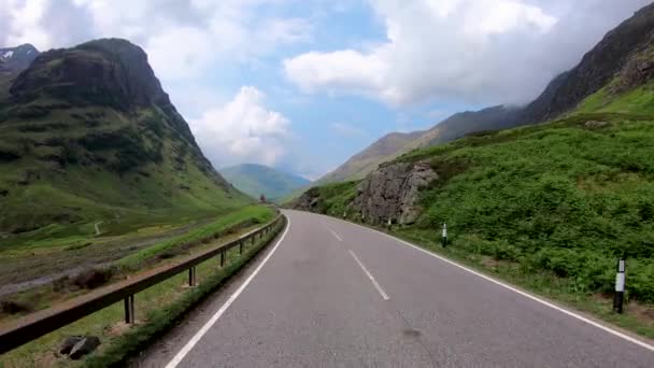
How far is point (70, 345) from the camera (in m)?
5.98
